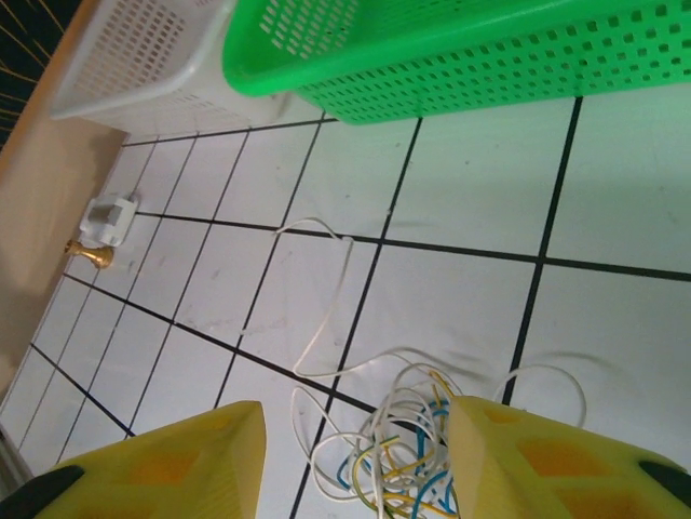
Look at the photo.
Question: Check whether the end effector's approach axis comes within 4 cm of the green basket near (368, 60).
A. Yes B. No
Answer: B.

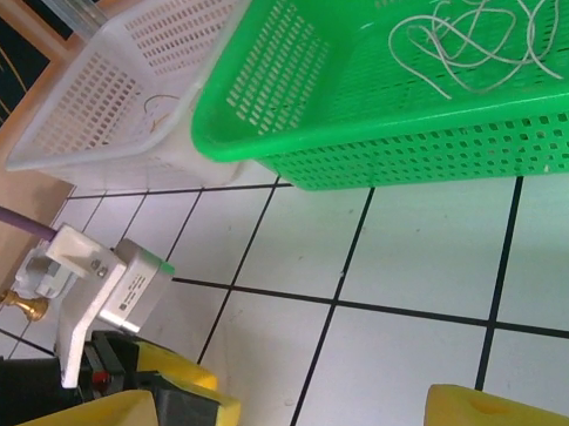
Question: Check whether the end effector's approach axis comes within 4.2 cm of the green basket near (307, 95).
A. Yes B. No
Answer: A.

